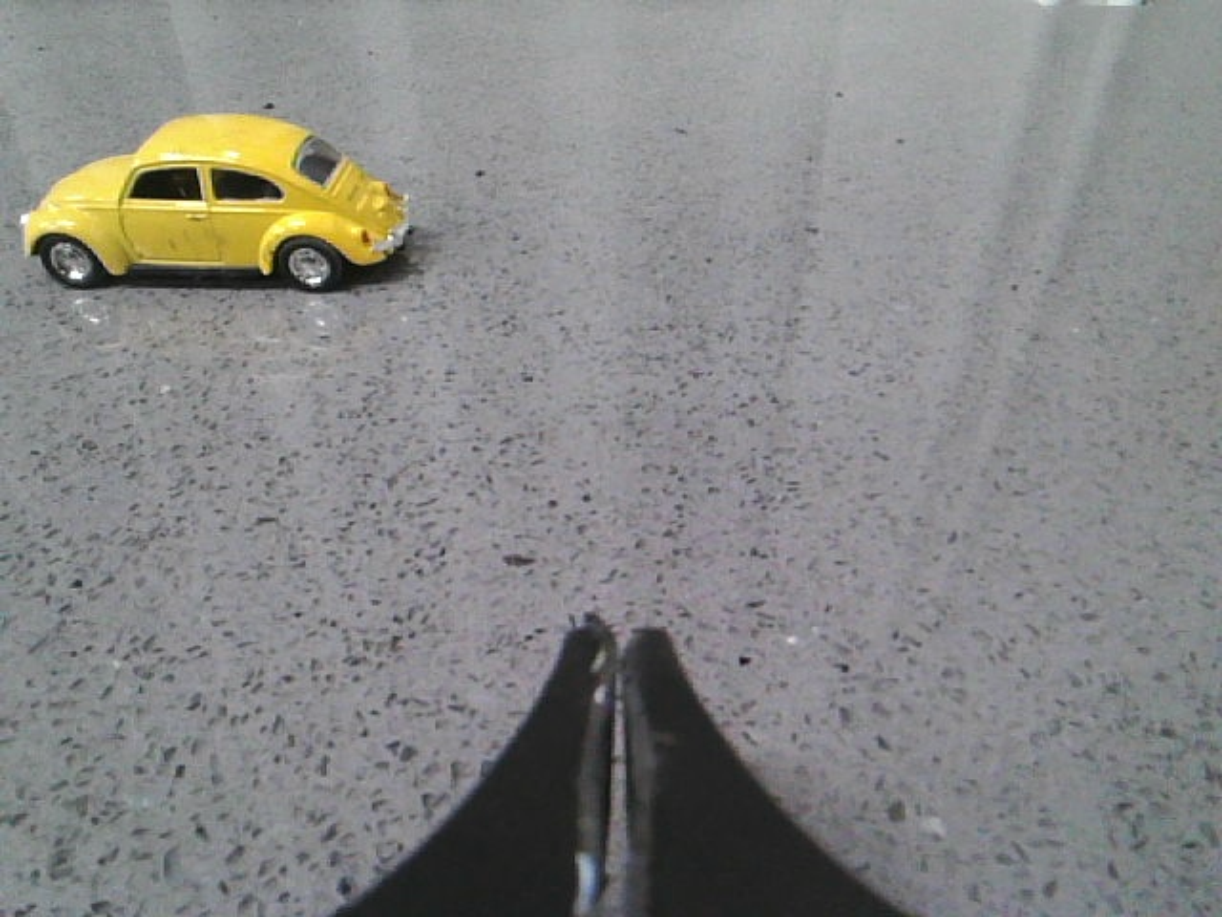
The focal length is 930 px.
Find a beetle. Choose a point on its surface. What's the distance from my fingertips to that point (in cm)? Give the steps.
Where the fingertips would meet: at (623, 692), depth ≈ 11.7 cm
Beetle: at (216, 201), depth ≈ 27.0 cm
Ahead = object depth - fingertip depth = 27.0 - 11.7 = 15.3 cm
Right of the fingertips ≈ -11.6 cm
Down from the fingertips ≈ -10.0 cm
Distance = √(ahead² + right² + down²) = √(15.3² + (-11.6)² + (-10.0)²) = 21.6 cm
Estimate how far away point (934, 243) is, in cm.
31.1
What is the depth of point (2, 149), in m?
0.370
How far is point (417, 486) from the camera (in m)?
0.210
